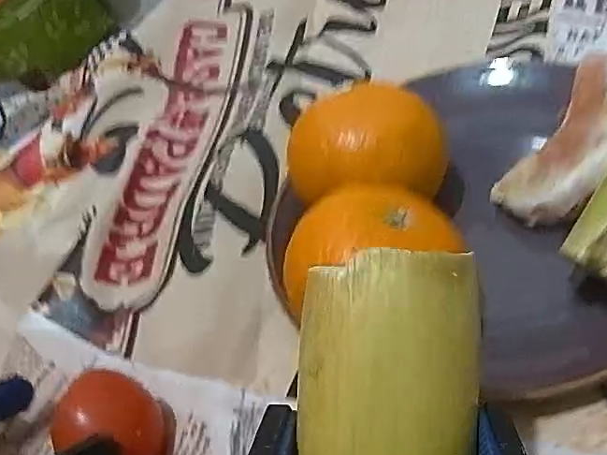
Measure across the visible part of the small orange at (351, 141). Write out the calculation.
Real size ≈ 6.4 cm
Endpoints: (288, 145), (443, 137)
Size in pixels = sqrt((443 - 288)^2 + (145 - 137)^2) = 155 px
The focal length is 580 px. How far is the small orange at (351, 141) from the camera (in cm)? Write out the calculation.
Depth = focal length * real size / size in pixels = 580 * 6.4 / 155 = 23.9 cm
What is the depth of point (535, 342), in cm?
19.7
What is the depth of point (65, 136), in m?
0.346
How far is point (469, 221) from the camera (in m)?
0.245
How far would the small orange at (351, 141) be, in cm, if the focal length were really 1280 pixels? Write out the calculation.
Depth = focal length * real size / size in pixels = 1280 * 6.4 / 155 = 52.9 cm
